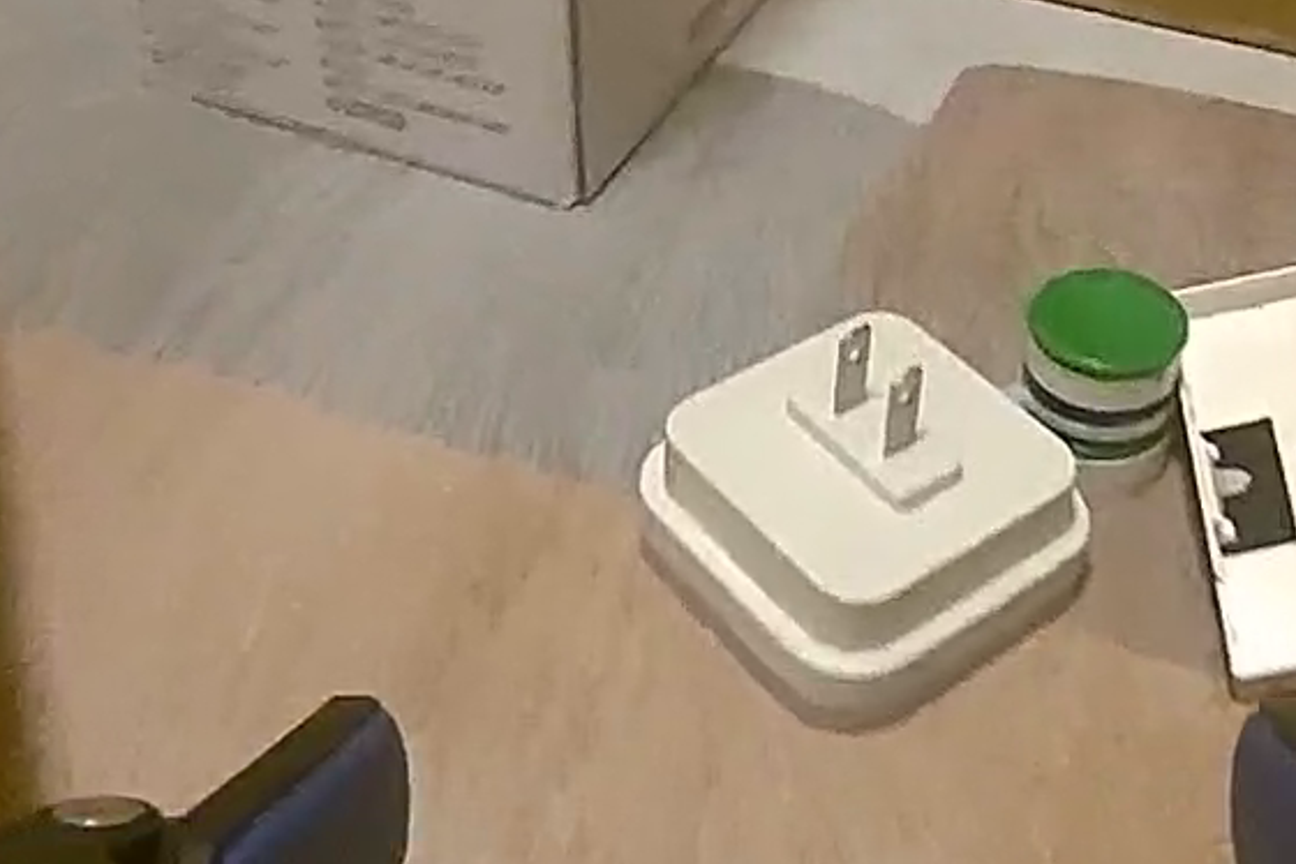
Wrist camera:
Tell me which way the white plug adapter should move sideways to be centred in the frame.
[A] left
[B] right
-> A
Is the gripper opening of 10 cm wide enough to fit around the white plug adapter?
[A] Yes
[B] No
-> A
